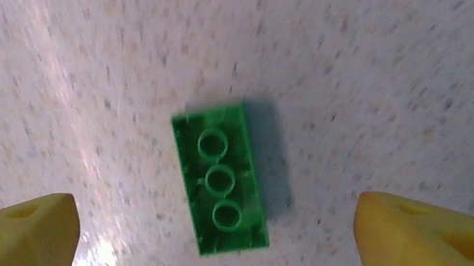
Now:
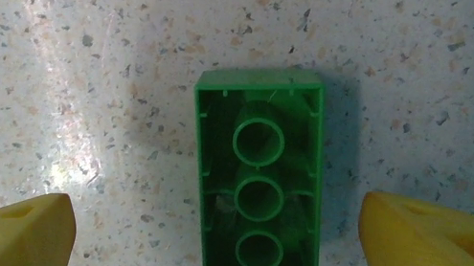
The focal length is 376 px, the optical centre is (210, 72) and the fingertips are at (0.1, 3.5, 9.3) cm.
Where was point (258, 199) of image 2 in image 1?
[222, 182]
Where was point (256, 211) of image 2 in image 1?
[221, 191]
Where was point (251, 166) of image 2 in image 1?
[213, 163]
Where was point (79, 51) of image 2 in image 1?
[104, 111]
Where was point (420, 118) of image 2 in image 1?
[319, 118]
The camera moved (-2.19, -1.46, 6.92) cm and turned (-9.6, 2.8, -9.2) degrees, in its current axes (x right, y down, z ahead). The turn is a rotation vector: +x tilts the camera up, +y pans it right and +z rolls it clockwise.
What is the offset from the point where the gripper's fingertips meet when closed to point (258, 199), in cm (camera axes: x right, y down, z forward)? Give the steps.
Same point in image 1: (222, 182)
Lens distortion: small
Corrected for the turn = (222, 182) rotated by (9.6, -2.8, 9.2) degrees = (191, 116)
Shift in y = 116 - 199 = -83 px
Pixels from centre = 116 - 72 = 44 px
Depth = (focal length * move down - pixels from centre * move ahead) / shift = (376 * (-1.46) - 44 * 6.92) / (-83) = (-548.96 - 304.48) / (-83) = -853.44 / (-83) = 10.3 cm
Right of the camera = (x - centre x) * depth / focal length = (258 - 210) * 10.3 / 376 = 1.3 cm
Down from the camera = (y - centre y) * depth / focal length = (199 - 72) * 10.3 / 376 = 3.5 cm
From the fingertips = (right, down, depth) - fingertips = (1.3, 3.5, 10.3) - (0.1, 3.5, 9.3) = (1.2, 0.0, 1.0) cm
Between the fingers? maybe
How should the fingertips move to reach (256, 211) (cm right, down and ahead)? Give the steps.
Same point in image 1: (221, 191)
Lens distortion: small
Corrected for the turn = (221, 191) rotated by (9.6, -2.8, 9.2) degrees = (189, 124)
Shift in y = 124 - 211 = -87 px
Pixels from centre = 124 - 72 = 52 px
Depth = (focal length * move down - pixels from centre * move ahead) / shift = (376 * (-1.46) - 52 * 6.92) / (-87) = (-548.96 - 359.84) / (-87) = -908.8 / (-87) = 10.4 cm
Right of the camera = (x - centre x) * depth / focal length = (256 - 210) * 10.4 / 376 = 1.3 cm
Down from the camera = (y - centre y) * depth / focal length = (211 - 72) * 10.4 / 376 = 3.8 cm
From the fingertips = (right, down, depth) - fingertips = (1.3, 3.8, 10.4) - (0.1, 3.5, 9.3) = (1.2, 0.3, 1.1) cm
Between the fingers? maybe
